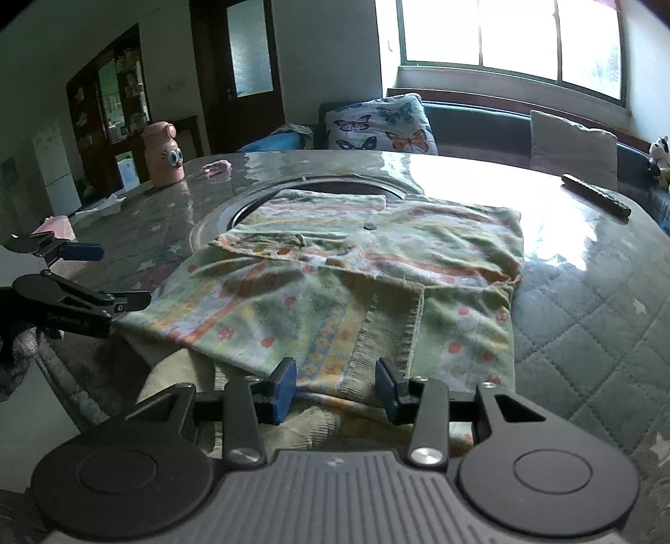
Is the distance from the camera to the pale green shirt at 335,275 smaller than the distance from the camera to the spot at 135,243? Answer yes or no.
yes
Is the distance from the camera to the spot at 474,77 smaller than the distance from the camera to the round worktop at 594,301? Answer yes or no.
no
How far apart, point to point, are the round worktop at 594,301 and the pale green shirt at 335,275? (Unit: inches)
9.3 inches
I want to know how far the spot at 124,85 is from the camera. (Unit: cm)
249.5 centimetres
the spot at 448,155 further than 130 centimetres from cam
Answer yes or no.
yes
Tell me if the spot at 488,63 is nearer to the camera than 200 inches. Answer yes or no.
yes
